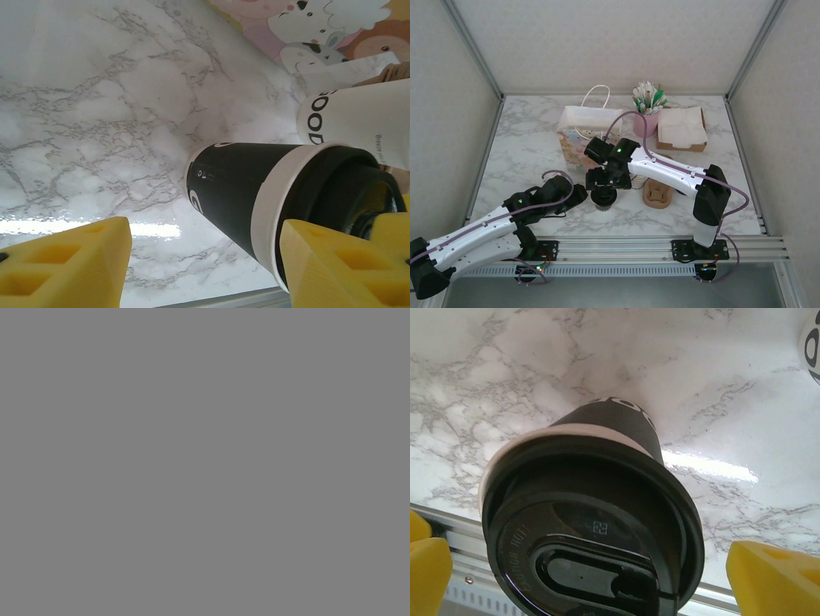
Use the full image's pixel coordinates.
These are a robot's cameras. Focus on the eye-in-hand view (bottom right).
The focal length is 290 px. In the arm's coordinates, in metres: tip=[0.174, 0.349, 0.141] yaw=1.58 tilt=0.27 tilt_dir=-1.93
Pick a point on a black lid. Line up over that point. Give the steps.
Black lid: at (595, 536)
Where the gripper would land: (595, 535)
Gap right in the picture ~ 0.000 m
Gap up in the picture ~ -0.001 m
Picture right, in the arm's axes = (cos(yaw), sin(yaw)) = (cos(1.58), sin(1.58)) = (-0.009, 1.000)
Picture up, in the arm's axes = (-sin(yaw), cos(yaw)) = (-1.000, -0.009)
Move = gap right * picture right + gap up * picture up = 0.000 * (-0.009, 1.000) + (-0.001) * (-1.000, -0.009) = (0.001, 0.000) m
New position = tip + move = (0.174, 0.349) + (0.001, 0.000) = (0.175, 0.349) m
Distance to move = sqrt(0.001**2 + 0.000**2) = 0.001 m
Lined up already (within 0.02 m)? 0.001 < 0.02, so yes
